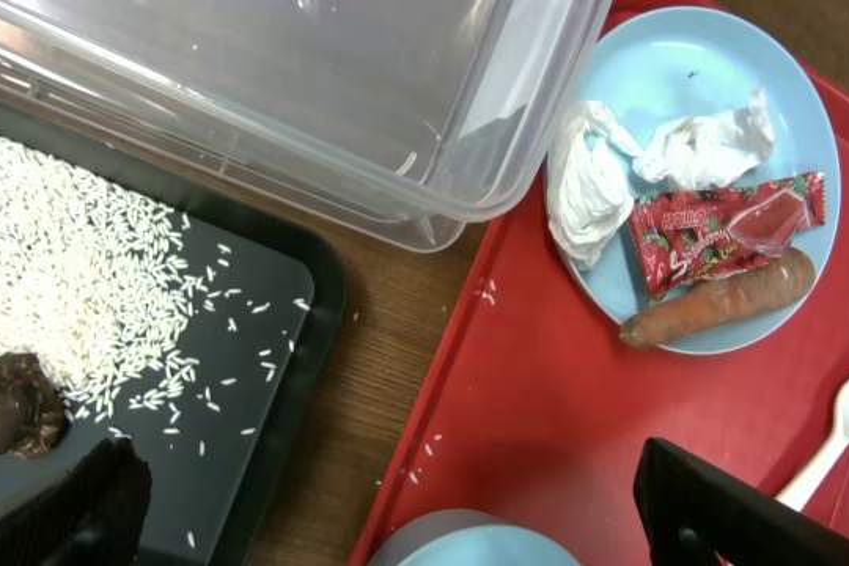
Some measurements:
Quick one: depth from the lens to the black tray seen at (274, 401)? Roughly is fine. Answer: ~239 mm
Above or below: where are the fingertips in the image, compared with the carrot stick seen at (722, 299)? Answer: Below
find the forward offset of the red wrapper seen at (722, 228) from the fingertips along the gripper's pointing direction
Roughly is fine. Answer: ~178 mm
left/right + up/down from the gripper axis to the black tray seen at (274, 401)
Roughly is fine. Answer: Left 55 mm; down 83 mm
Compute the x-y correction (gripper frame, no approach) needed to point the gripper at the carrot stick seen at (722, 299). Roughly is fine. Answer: Right 165 mm; down 46 mm
